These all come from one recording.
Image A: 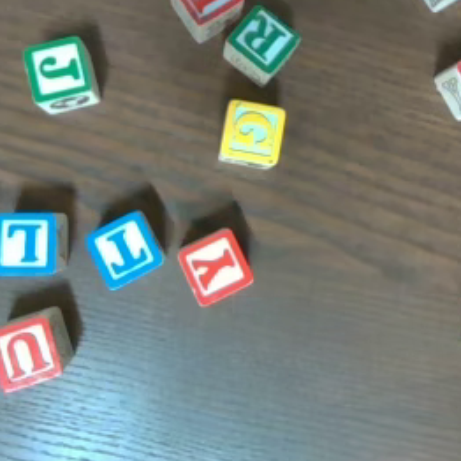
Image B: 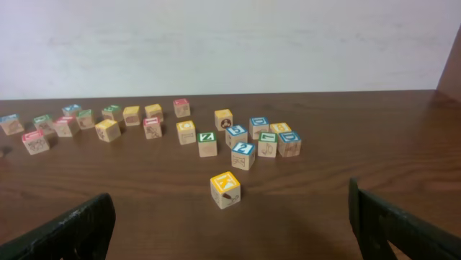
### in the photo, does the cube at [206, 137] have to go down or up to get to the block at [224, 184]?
down

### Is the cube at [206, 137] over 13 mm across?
yes

